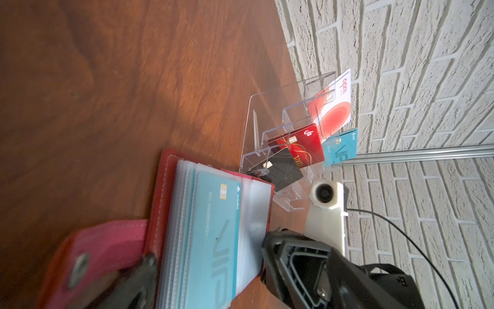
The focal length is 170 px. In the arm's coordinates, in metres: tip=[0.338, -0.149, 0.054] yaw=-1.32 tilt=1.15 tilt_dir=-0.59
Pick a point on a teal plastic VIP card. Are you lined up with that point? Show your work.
Teal plastic VIP card: pixel (214, 234)
Where the gripper would land if lowered vertically: (203, 253)
Error right in the image ≈ 0.008 m
Error up in the image ≈ 0.009 m
Image right, in the arm's axes = (cos(yaw), sin(yaw)) = (cos(-1.32), sin(-1.32)) = (0.248, -0.969)
Image up, in the arm's axes = (-sin(yaw), cos(yaw)) = (0.969, 0.248)
Move = error right × image right + error up × image up = 0.008 × (0.248, -0.969) + 0.009 × (0.969, 0.248) = (0.011, -0.006) m
New position = tip + move = (0.338, -0.149) + (0.011, -0.006) = (0.349, -0.155) m
Length of the move = √(0.011² + (-0.006)²) = 0.013 m
Lined up (within 0.02 m)? 0.013 < 0.02, so yes
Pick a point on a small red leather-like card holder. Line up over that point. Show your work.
Small red leather-like card holder: pixel (162, 187)
Where the gripper would land if lowered vertically: (203, 253)
Error right in the image ≈ -0.022 m
Error up in the image ≈ 0.038 m
Image right, in the arm's axes = (cos(yaw), sin(yaw)) = (cos(-1.32), sin(-1.32)) = (0.248, -0.969)
Image up, in the arm's axes = (-sin(yaw), cos(yaw)) = (0.969, 0.248)
Move = error right × image right + error up × image up = -0.022 × (0.248, -0.969) + 0.038 × (0.969, 0.248) = (0.031, 0.031) m
New position = tip + move = (0.338, -0.149) + (0.031, 0.031) = (0.369, -0.118) m
Length of the move = √(0.031² + 0.031²) = 0.044 m
Lined up already (within 0.02 m)? 0.044 ≥ 0.02, so no
